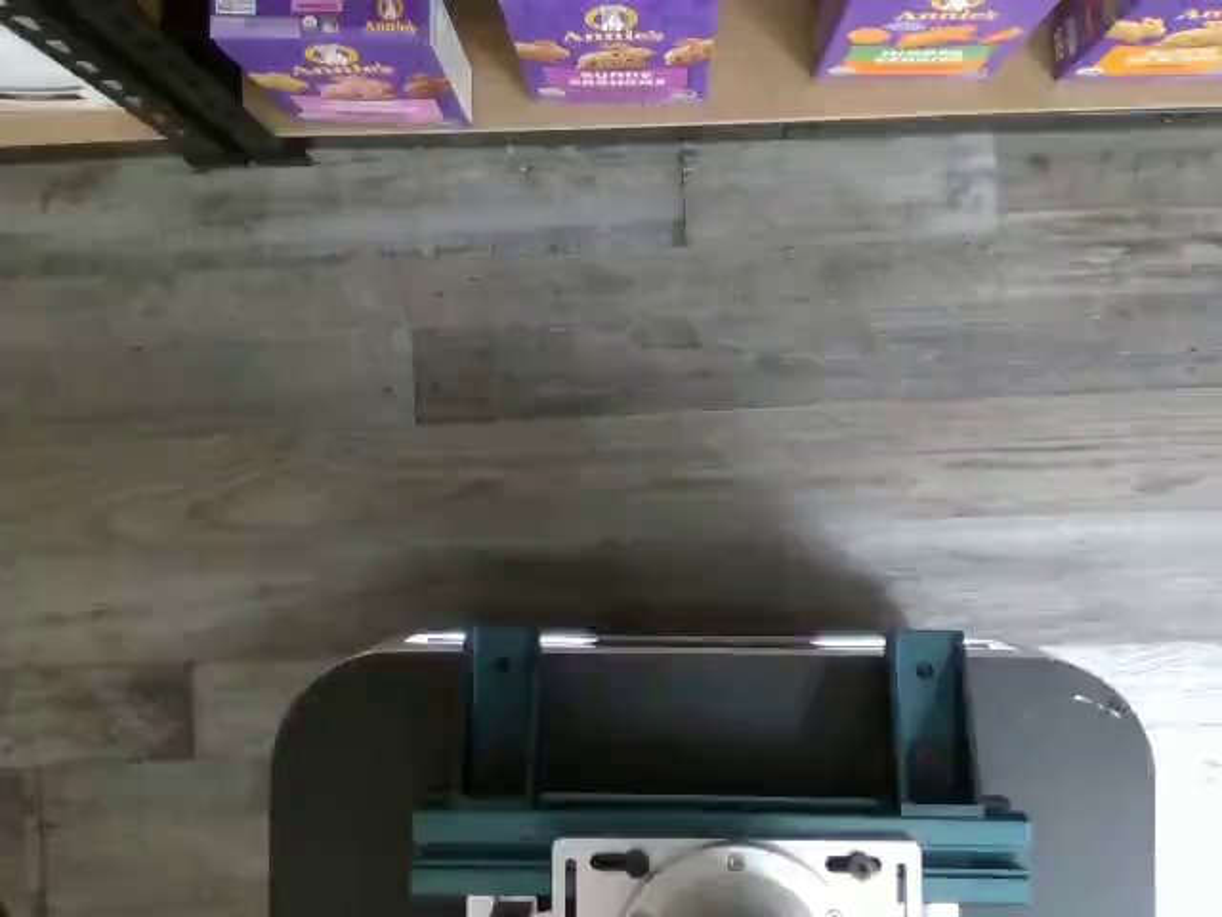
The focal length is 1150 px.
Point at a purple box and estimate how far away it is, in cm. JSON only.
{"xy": [333, 58], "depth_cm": 76.1}
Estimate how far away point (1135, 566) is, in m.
0.980
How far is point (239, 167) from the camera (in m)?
1.002
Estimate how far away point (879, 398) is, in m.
0.985
